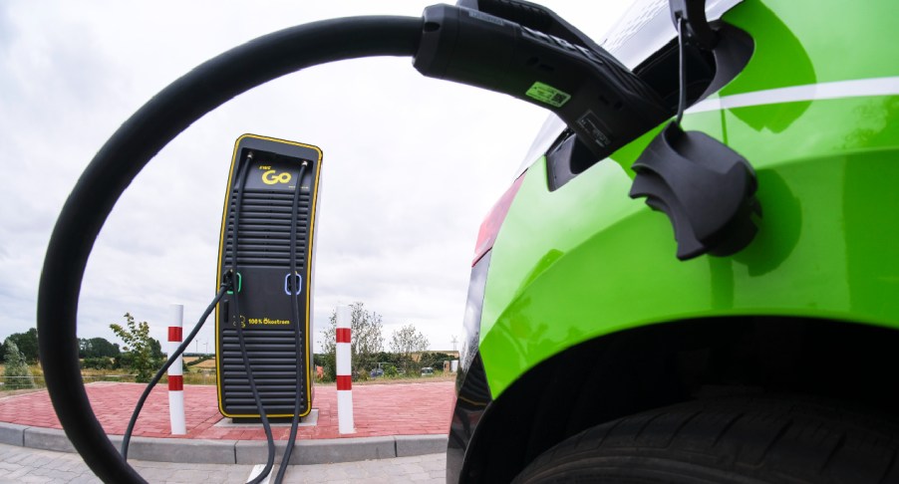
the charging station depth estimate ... 4.44 meters.
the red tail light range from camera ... 1.58 meters.
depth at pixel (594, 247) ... 1.22 meters.
